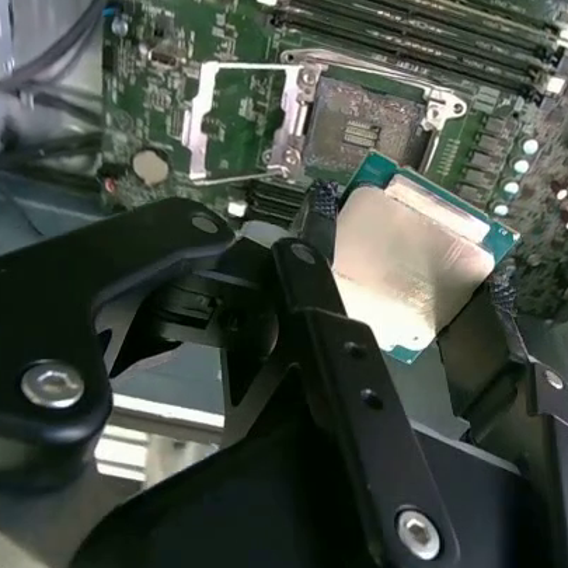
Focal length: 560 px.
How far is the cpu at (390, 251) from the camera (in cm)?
15.5
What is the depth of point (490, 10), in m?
0.27
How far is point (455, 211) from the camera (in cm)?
13.9
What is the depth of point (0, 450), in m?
0.06
